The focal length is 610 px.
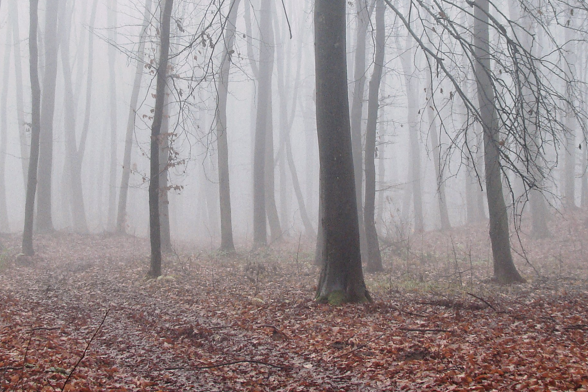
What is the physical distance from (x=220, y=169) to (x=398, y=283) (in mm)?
7780

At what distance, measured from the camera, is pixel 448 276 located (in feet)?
36.3

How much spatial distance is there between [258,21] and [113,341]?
1368 centimetres

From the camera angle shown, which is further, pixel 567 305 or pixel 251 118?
pixel 251 118

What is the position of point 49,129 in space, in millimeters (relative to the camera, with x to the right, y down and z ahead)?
(-8648, -2377, 21104)

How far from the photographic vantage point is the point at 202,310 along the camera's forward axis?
27.1ft

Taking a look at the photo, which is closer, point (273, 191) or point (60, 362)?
point (60, 362)

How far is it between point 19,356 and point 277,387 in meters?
2.44

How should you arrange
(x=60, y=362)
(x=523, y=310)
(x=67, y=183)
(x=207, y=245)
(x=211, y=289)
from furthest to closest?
(x=67, y=183) → (x=207, y=245) → (x=211, y=289) → (x=523, y=310) → (x=60, y=362)

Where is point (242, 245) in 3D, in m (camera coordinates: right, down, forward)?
(-1.68, 1.54, 19.94)

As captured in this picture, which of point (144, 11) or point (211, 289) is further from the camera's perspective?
point (144, 11)

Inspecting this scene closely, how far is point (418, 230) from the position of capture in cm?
2129

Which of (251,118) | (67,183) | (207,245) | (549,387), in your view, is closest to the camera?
(549,387)

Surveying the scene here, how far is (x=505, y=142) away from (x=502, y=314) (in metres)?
2.05

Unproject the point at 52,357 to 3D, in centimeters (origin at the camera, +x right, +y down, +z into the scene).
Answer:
(-221, 146, 570)

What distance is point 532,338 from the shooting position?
621cm

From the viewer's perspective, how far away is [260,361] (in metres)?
5.75

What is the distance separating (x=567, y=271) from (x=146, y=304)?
832 cm

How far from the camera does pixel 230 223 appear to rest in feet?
54.0

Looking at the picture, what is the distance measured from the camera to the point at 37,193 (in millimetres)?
23688

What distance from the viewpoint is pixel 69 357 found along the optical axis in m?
5.74

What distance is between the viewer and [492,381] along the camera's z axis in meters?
4.86

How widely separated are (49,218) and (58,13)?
12.2m
